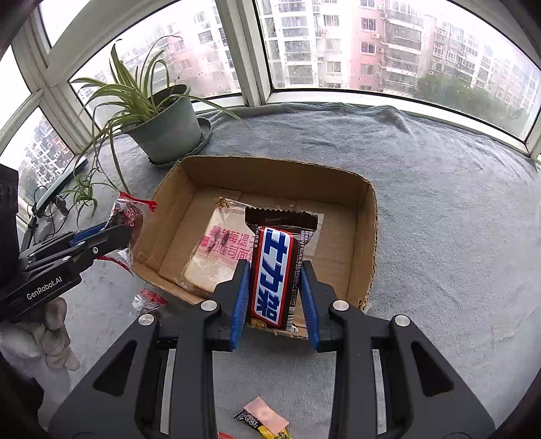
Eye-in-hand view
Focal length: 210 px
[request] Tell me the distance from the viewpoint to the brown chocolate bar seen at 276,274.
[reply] Approximately 107 mm.
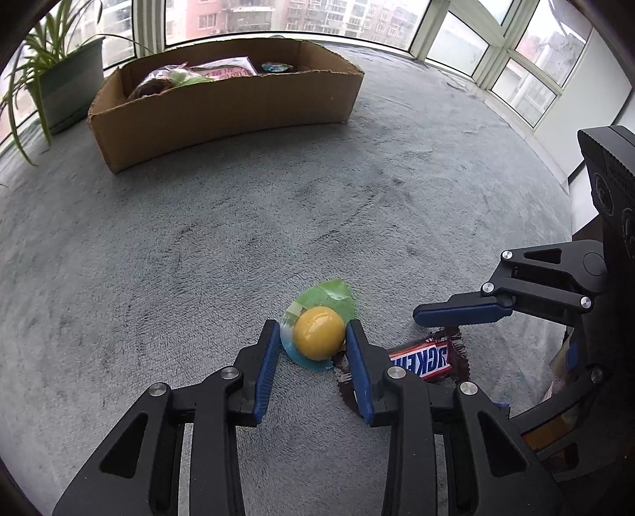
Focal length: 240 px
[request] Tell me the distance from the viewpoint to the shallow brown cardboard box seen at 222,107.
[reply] Approximately 157 mm.
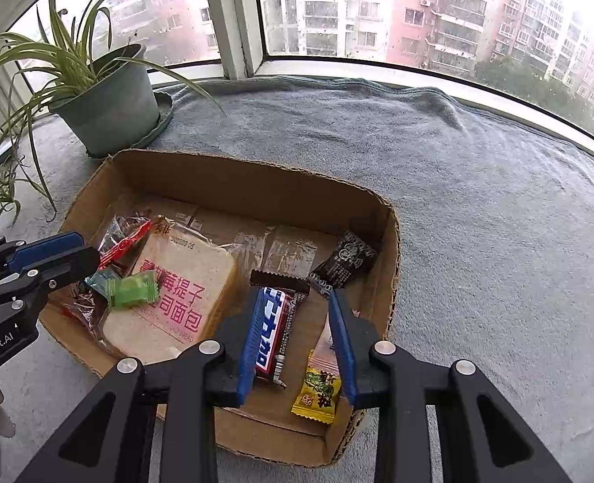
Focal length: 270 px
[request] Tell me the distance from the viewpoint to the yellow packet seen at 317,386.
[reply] Approximately 160 mm.
